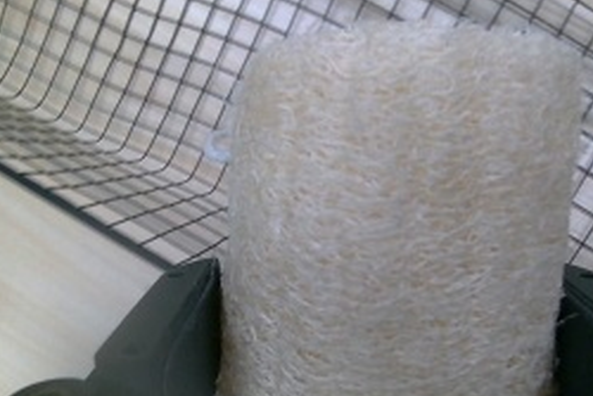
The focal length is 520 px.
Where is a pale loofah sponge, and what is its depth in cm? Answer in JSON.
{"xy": [404, 131], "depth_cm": 6.5}
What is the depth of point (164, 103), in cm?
24.7
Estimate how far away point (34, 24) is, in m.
0.257
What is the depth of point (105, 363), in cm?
6.8
